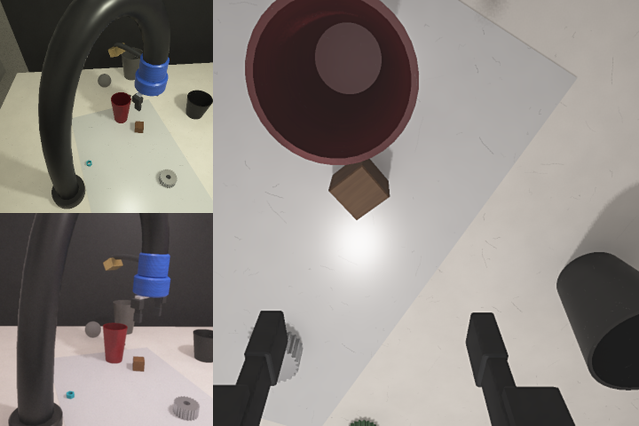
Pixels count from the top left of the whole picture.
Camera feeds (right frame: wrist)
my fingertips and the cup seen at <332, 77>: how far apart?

15.7cm.

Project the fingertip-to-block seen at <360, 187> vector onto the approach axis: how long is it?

10.8cm.

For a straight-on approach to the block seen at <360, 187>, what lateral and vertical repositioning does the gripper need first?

Left by 1.2cm, then up by 1.0cm.

